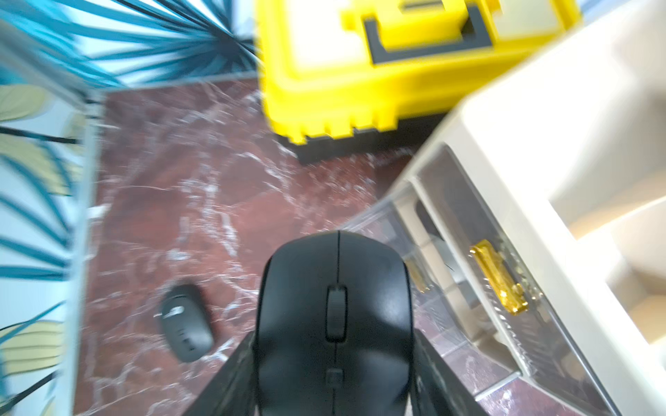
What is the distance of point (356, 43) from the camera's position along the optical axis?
237 mm

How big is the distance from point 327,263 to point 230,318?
1.091 ft

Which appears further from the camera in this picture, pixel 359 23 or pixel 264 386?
pixel 359 23

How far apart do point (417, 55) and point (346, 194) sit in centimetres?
20.8

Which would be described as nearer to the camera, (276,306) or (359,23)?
(276,306)

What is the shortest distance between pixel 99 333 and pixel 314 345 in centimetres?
44.6

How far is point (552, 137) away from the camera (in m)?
0.154

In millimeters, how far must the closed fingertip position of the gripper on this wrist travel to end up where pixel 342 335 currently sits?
22

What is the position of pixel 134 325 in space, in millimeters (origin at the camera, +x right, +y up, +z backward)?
(-293, -163, -343)

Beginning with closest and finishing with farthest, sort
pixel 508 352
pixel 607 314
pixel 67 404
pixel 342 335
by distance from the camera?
pixel 342 335
pixel 607 314
pixel 508 352
pixel 67 404

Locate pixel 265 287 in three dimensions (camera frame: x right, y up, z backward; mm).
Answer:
(-24, -27, -83)

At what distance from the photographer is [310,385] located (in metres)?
0.075

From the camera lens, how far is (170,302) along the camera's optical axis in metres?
0.323

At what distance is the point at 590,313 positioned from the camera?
0.116 metres

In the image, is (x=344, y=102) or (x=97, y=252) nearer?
(x=344, y=102)

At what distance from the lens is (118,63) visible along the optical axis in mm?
403

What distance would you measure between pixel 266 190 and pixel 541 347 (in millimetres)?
363

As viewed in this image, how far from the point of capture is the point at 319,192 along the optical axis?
0.390m

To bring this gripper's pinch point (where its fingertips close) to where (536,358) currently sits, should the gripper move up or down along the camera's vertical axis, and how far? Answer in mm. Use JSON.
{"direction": "down", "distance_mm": 60}

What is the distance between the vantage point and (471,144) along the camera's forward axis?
138mm

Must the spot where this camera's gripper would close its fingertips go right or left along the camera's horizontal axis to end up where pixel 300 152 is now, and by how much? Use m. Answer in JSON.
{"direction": "left", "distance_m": 0.047}

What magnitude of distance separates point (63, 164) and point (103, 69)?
0.572 feet

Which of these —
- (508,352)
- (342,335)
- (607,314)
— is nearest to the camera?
(342,335)

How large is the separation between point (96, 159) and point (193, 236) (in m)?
0.218

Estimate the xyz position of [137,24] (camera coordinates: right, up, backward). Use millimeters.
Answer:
(-294, 258, -350)

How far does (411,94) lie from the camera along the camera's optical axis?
0.814 feet

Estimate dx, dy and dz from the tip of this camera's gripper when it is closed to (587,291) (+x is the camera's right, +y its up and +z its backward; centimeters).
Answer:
(12.8, 1.1, -2.2)
